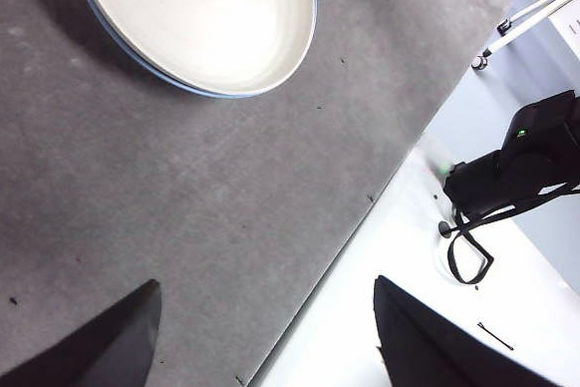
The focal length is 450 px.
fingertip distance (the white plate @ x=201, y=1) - 340 millimeters.
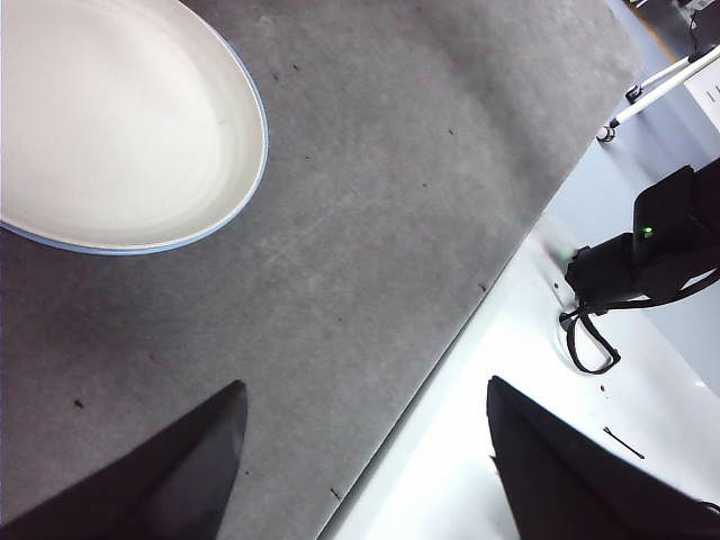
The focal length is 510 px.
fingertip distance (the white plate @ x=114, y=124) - 281 millimeters.
